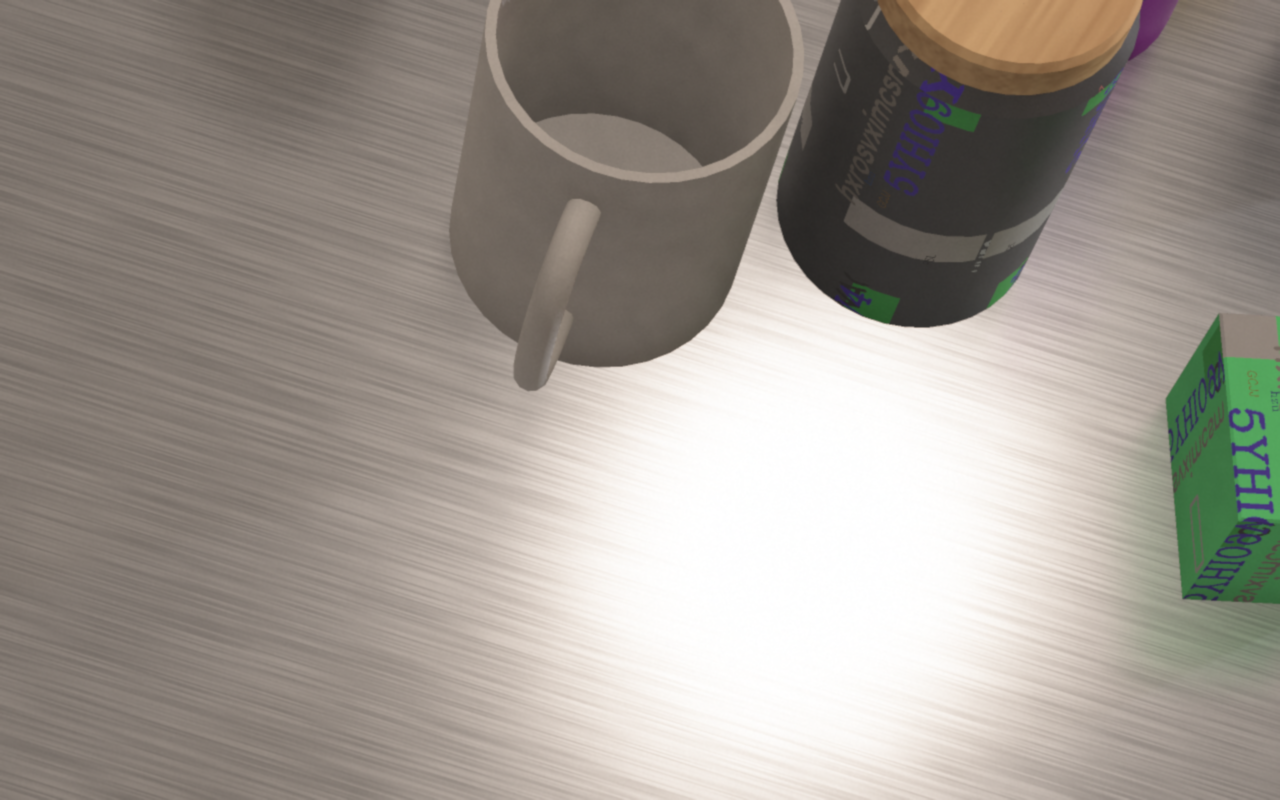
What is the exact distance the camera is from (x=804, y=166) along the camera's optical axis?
39.77 inches

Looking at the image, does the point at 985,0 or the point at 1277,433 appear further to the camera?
the point at 1277,433

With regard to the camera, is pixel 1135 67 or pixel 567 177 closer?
pixel 567 177

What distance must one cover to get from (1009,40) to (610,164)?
176mm

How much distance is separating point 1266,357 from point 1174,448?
0.179 feet

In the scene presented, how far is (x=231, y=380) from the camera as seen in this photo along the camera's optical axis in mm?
1004

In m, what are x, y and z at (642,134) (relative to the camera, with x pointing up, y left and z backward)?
(0.082, -0.001, -1.056)

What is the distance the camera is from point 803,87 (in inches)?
42.39

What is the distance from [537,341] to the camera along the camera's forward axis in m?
0.940

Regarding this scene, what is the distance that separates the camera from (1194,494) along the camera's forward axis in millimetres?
1008

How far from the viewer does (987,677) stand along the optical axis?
995 millimetres

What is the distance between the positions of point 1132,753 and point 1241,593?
6.1 cm

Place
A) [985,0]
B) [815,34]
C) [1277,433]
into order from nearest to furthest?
[985,0]
[1277,433]
[815,34]

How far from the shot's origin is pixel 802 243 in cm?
103.1

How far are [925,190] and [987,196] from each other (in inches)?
0.69

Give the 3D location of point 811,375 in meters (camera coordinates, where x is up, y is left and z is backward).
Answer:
(0.007, -0.052, -1.031)

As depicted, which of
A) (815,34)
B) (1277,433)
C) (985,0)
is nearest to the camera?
(985,0)

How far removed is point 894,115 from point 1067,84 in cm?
5.0

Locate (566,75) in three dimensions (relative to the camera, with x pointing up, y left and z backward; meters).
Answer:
(0.098, 0.022, -1.033)

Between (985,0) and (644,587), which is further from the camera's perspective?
(644,587)

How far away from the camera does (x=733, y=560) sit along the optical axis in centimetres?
100.1

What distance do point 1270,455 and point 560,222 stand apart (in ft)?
0.708

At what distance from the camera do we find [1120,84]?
3.589ft
